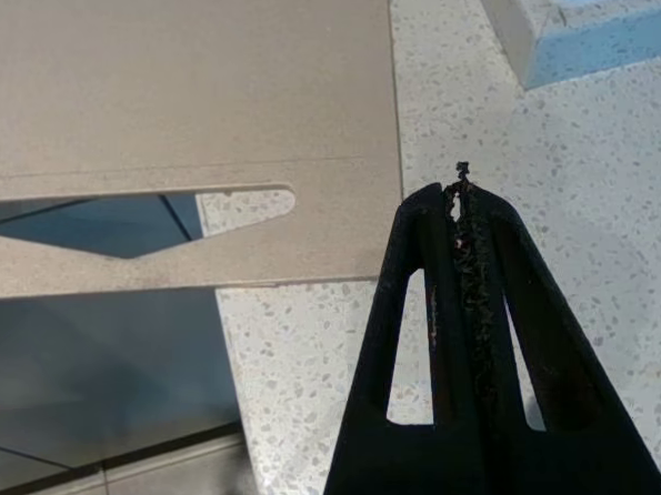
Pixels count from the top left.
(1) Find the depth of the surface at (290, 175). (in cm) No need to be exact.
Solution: Approx. 36 cm.
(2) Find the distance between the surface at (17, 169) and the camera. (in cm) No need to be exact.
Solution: Approx. 38 cm.
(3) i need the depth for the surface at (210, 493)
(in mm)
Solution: Approx. 1225 mm.
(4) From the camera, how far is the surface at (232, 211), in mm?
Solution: Approx. 365 mm.
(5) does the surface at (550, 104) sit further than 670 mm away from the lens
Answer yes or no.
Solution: No.
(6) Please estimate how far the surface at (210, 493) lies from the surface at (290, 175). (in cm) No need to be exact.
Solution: Approx. 99 cm.
